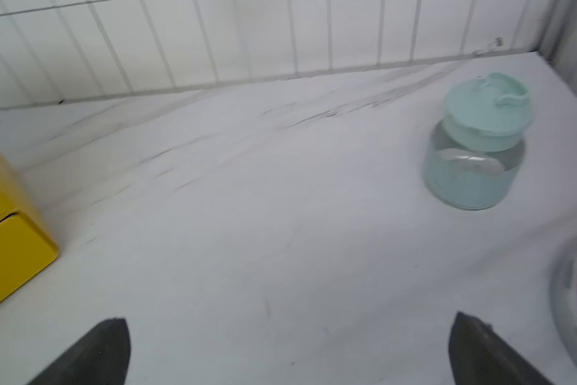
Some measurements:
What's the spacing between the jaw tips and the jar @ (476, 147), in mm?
About 249 millimetres.
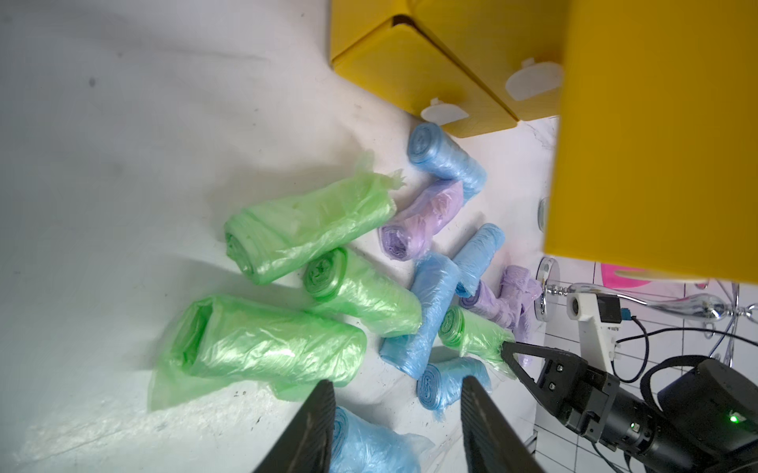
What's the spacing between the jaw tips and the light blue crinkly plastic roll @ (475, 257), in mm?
About 253 millimetres.
